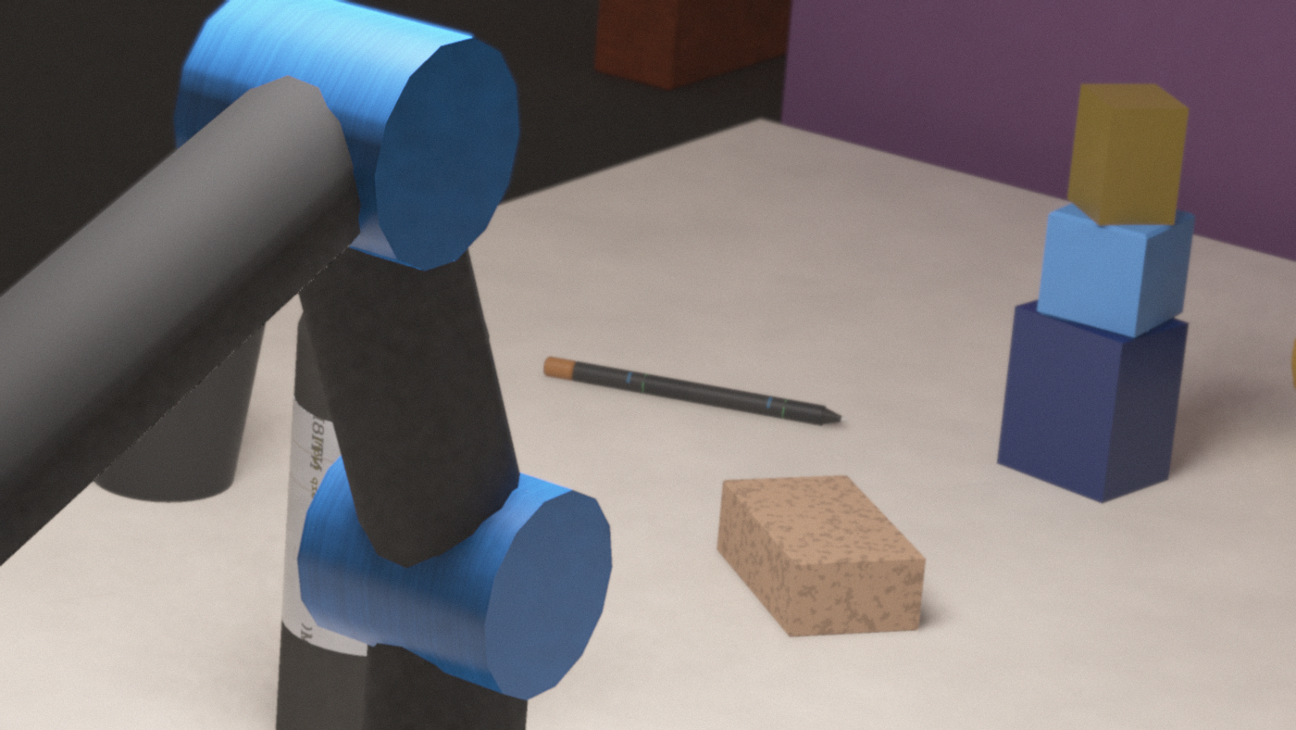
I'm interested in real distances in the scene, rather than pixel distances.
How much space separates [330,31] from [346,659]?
30.6 centimetres

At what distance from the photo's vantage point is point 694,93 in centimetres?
462.0

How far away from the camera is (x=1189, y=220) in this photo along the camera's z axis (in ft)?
5.138

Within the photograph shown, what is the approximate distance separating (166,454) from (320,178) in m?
0.498

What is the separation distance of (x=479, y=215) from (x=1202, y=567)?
0.540m

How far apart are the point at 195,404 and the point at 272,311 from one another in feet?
1.614

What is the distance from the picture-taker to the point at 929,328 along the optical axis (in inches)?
68.95

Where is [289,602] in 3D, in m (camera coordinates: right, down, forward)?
(-0.113, 0.075, 1.289)

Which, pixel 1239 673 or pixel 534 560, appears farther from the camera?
pixel 1239 673

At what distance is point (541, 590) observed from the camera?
3.675ft

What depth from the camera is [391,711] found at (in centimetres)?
113.7

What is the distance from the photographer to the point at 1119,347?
5.078 feet

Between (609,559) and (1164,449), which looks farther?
(1164,449)

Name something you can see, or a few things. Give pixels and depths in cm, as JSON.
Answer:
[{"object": "block", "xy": [1090, 404], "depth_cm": 156.2}]

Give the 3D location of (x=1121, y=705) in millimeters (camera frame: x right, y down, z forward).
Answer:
(161, 116, 1388)

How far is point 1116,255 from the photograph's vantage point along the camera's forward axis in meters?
1.545

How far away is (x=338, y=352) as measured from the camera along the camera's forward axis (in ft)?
3.511

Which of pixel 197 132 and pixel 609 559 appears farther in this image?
pixel 609 559
